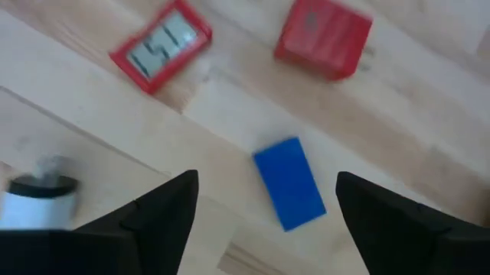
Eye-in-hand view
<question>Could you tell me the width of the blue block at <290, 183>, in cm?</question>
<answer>It's about 3.3 centimetres across.</answer>
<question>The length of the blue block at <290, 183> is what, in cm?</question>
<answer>I make the blue block at <290, 183> about 6.0 centimetres.</answer>
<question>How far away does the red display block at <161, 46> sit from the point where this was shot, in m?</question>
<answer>0.160 metres.</answer>
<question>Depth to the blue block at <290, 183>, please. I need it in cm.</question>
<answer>It's about 17.3 centimetres away.</answer>
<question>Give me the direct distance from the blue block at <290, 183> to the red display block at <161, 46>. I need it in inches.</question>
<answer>They're about 4.9 inches apart.</answer>
